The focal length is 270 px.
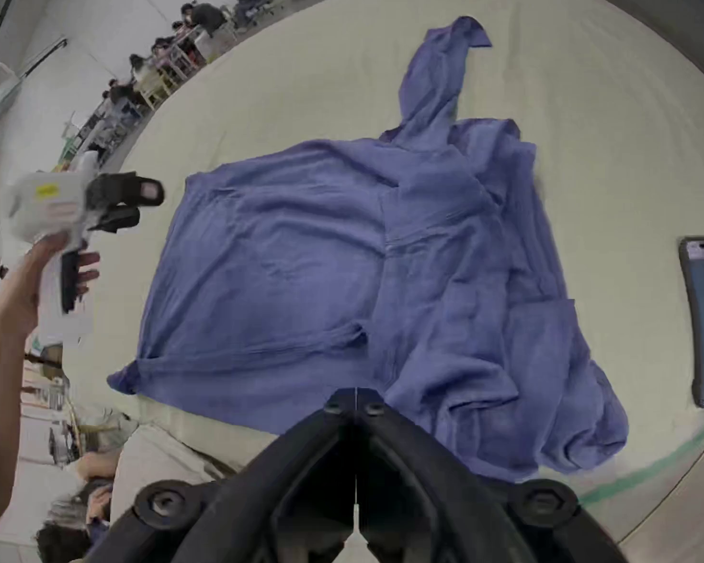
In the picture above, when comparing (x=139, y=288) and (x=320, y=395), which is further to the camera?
(x=139, y=288)

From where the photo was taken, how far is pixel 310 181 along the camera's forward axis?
0.297 metres

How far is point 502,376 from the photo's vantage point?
0.155 m

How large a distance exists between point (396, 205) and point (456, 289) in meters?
0.091

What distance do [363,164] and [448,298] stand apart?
16.8cm

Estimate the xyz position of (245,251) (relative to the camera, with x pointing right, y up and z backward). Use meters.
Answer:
(-0.123, 0.034, -0.300)

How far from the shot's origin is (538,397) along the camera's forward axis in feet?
0.458

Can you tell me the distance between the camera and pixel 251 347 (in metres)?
0.250

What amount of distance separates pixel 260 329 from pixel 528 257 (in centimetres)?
24.2

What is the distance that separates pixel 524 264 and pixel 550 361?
7.2cm

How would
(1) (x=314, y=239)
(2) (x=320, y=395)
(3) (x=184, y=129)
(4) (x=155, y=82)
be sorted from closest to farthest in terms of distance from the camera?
(2) (x=320, y=395), (1) (x=314, y=239), (3) (x=184, y=129), (4) (x=155, y=82)

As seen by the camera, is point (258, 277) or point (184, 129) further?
point (184, 129)

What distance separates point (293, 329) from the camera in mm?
238

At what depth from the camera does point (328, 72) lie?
15.28 inches

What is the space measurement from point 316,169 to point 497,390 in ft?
0.933

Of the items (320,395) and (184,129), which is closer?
(320,395)

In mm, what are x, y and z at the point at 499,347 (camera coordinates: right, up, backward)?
(99, -45, -162)

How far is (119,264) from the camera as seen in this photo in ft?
1.595

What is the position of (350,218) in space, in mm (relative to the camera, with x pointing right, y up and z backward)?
(-1, 60, -255)

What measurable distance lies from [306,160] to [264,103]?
0.253 meters

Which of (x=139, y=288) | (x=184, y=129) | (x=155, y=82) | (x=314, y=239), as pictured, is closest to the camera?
(x=314, y=239)

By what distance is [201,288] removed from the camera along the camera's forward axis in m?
0.313

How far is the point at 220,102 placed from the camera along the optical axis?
0.557 meters
